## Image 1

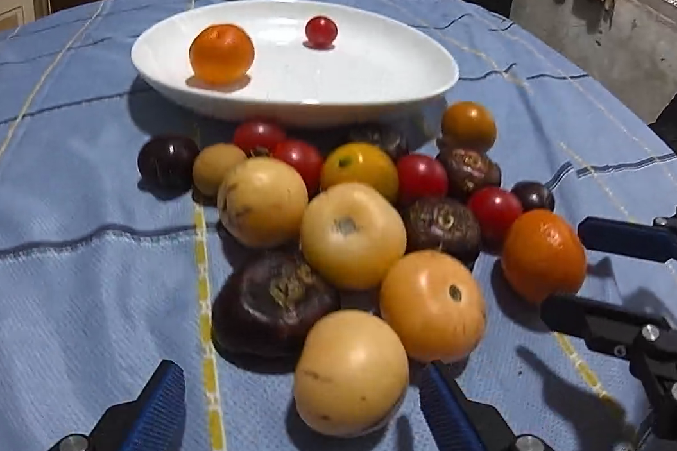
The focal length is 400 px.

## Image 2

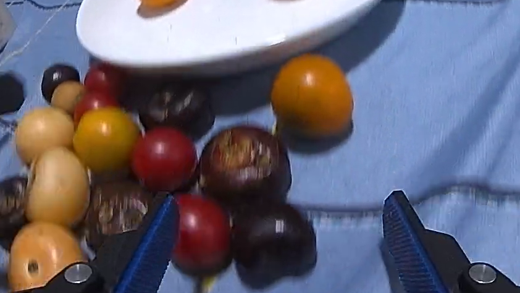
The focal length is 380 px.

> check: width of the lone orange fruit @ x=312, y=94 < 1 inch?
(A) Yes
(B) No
(B)
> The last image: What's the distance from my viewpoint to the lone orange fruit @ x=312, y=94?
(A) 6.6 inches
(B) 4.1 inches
(A)
